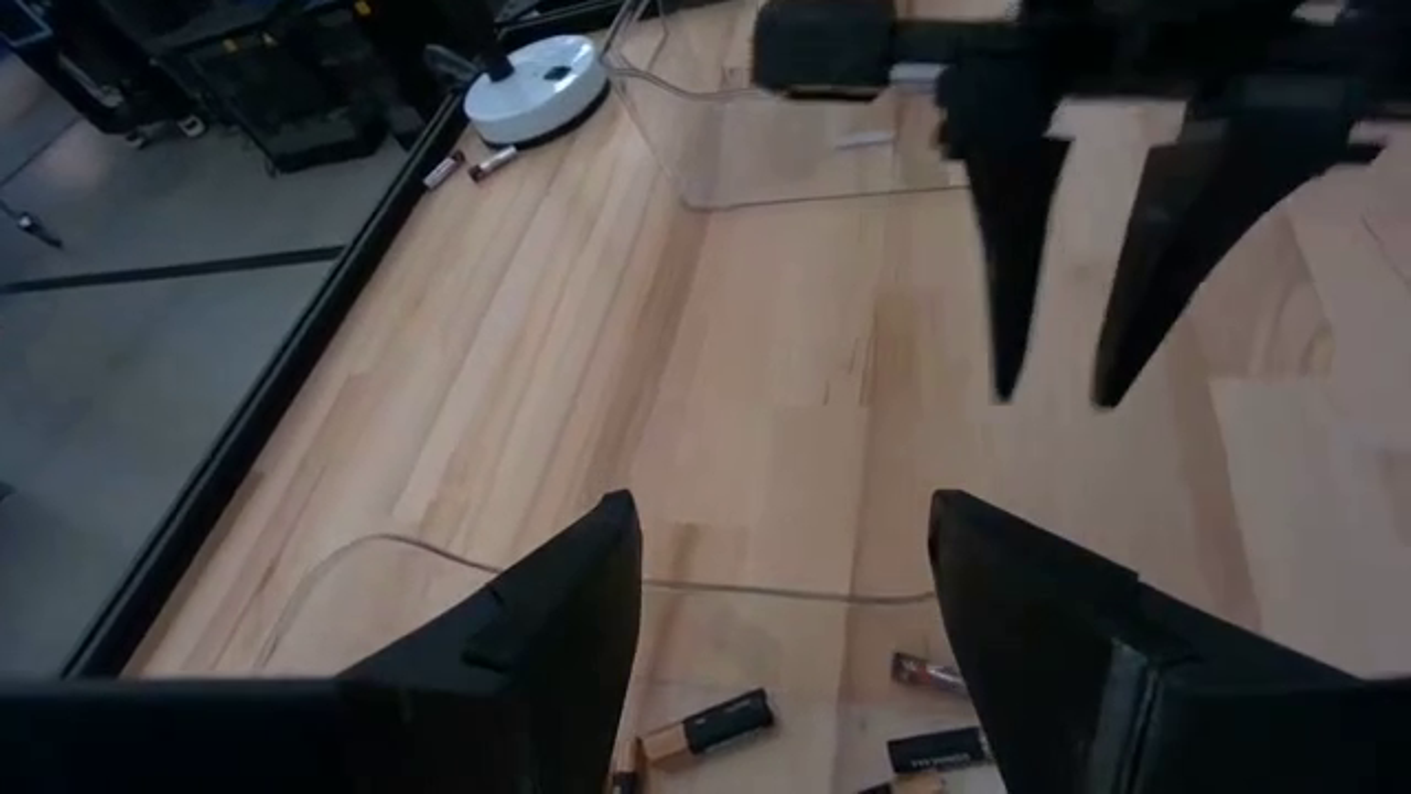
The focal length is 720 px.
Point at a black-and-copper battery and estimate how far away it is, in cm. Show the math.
Location: (733, 720)
Edge pixels: (647, 756), (767, 706)
Size in the image = √((767 − 647)² + (756 − 706)²) = 130 px
Physical size ≈ 4.8 cm
Distance from the camera = focal length × physical size ÷ size in the image = 720 × 4.8 ÷ 130 = 26.6 cm
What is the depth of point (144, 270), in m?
2.80
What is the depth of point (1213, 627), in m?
0.06
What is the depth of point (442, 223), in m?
0.56
